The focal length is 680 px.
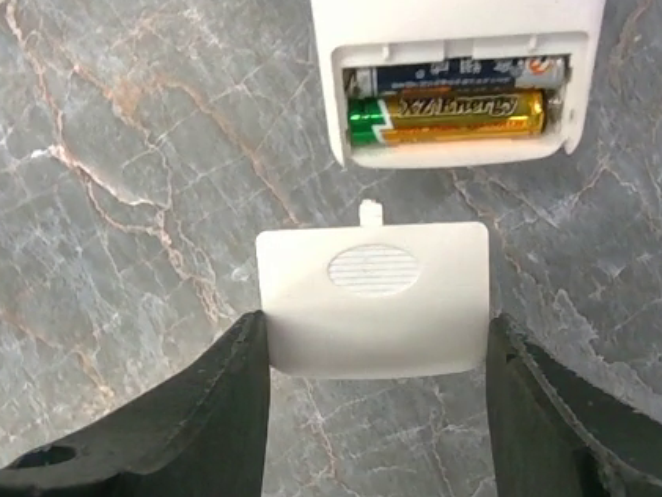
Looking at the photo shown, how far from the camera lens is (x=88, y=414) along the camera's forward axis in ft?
0.76

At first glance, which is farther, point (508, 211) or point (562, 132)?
point (508, 211)

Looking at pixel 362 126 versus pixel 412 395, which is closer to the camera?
pixel 362 126

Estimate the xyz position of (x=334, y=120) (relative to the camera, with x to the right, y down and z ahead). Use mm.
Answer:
(1, -26, 136)

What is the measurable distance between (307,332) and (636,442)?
8.4 centimetres

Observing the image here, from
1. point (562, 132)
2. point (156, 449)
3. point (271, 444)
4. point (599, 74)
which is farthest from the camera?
point (271, 444)

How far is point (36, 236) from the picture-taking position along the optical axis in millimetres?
226

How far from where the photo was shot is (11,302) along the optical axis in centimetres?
22.9

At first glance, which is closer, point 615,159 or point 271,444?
point 615,159

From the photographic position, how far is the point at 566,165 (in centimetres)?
20.9

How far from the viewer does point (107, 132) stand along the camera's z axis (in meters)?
0.22

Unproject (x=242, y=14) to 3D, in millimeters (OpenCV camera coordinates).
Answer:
(-27, -72, 211)

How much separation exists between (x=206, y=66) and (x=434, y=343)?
0.12 meters

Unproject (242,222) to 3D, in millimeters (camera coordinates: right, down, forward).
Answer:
(-27, -8, 220)

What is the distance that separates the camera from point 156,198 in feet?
0.72

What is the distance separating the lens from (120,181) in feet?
0.73

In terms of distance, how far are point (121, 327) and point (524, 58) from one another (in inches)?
6.21

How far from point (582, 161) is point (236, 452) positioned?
0.499ft

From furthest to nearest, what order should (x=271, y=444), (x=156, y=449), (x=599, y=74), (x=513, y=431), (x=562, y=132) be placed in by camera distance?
(x=271, y=444)
(x=599, y=74)
(x=562, y=132)
(x=513, y=431)
(x=156, y=449)

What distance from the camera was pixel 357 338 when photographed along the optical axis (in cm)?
15.1

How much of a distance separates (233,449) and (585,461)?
0.05 metres

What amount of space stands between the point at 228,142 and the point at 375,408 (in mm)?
98

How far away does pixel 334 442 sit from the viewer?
227mm
